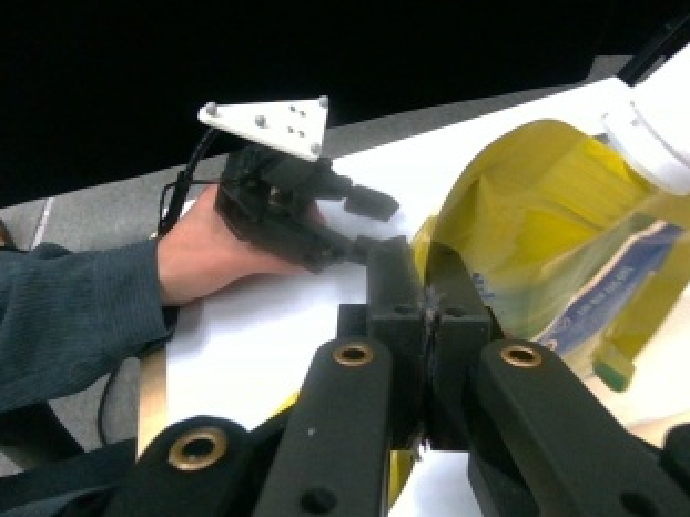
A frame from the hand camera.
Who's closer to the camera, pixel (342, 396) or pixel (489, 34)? pixel (342, 396)
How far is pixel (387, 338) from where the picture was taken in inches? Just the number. 3.2
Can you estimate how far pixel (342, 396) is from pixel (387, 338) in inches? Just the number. 0.8
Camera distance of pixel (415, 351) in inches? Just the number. 3.2
